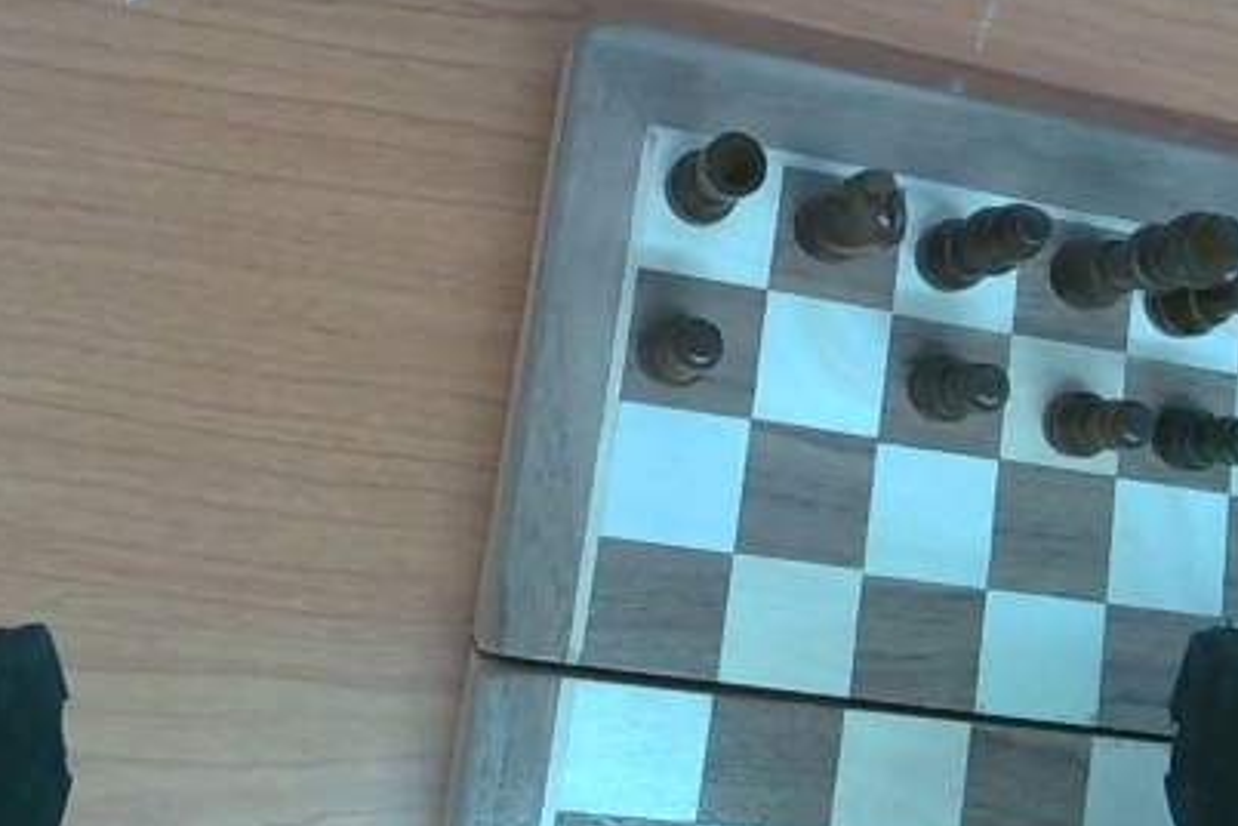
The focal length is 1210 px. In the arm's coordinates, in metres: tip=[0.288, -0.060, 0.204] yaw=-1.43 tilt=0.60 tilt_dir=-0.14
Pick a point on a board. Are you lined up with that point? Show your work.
Board: pixel (768, 528)
Where the gripper would land if lowered straight down: (468, 528)
Offset right in the image ~ 0.065 m
Offset up in the image ~ 0.002 m
Image right, in the arm's axes = (cos(yaw), sin(yaw)) = (cos(-1.43), sin(-1.43)) = (0.140, -0.990)
Image up, in the arm's axes = (-sin(yaw), cos(yaw)) = (0.990, 0.140)
Move = offset right * image right + offset up * image up = 0.065 * (0.140, -0.990) + 0.002 * (0.990, 0.140) = (0.011, -0.064) m
Target = tip + move = (0.288, -0.060) + (0.011, -0.064) = (0.299, -0.124) m
Length of the move = sqrt(0.011**2 + (-0.064)**2) = 0.065 m
Lined up (within 0.02 m)? 0.065 >= 0.02, so no
